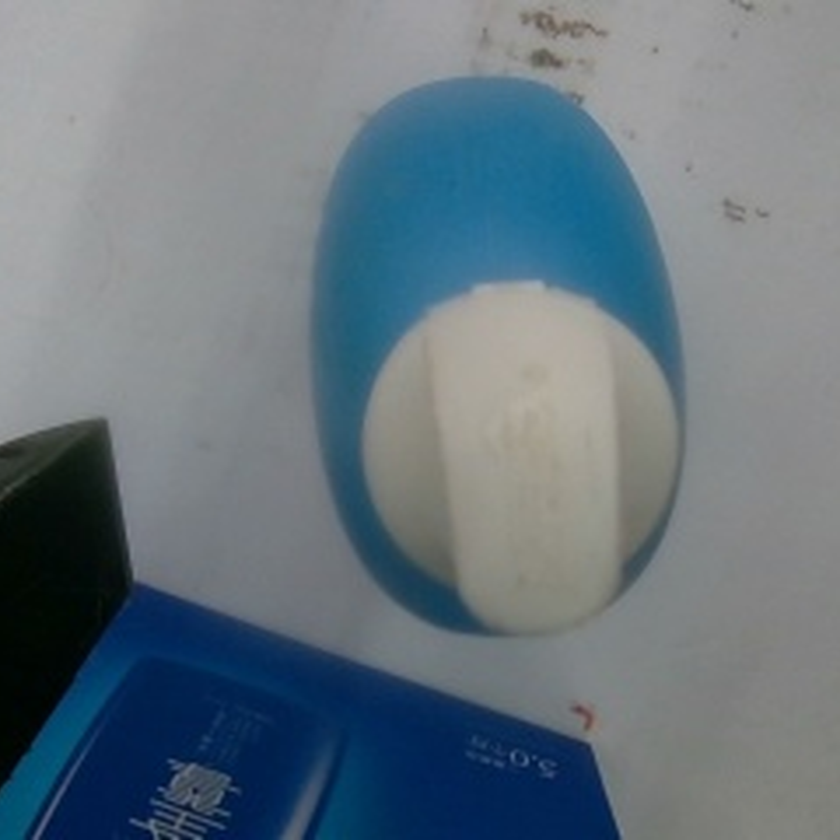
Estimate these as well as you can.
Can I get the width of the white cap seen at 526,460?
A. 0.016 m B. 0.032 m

B

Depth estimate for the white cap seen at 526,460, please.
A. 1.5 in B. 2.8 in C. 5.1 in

B

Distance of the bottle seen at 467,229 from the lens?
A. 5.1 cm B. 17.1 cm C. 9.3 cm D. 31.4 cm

C

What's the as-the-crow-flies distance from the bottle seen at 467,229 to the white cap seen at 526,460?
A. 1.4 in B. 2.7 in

A

